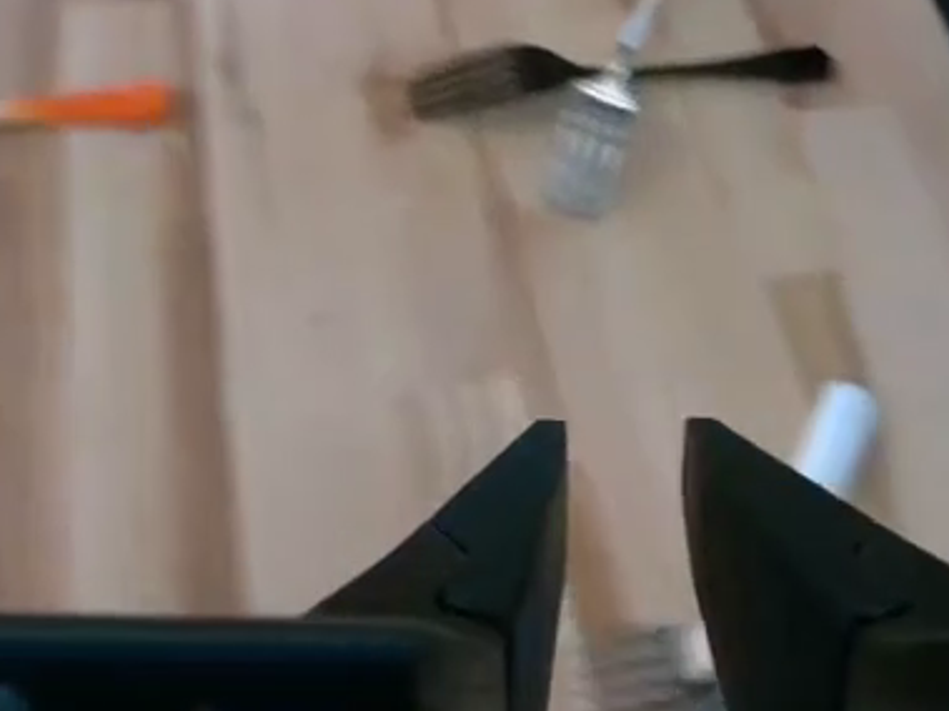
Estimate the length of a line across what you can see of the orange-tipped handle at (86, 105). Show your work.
Physical span ≈ 5.2 cm
Opposite edges: (11, 105), (176, 105)
Apparent span = 176 − 11 = 165 px
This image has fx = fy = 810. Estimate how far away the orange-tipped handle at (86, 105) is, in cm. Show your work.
Distance = focal length × physical span / apparent span = 810 × 5.2 / 165 = 25.5 cm
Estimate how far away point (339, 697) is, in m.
0.035
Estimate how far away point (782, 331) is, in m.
0.280
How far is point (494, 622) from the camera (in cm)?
5.7
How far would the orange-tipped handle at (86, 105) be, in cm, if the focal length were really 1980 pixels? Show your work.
Distance = focal length × physical span / apparent span = 1980 × 5.2 / 165 = 62.4 cm
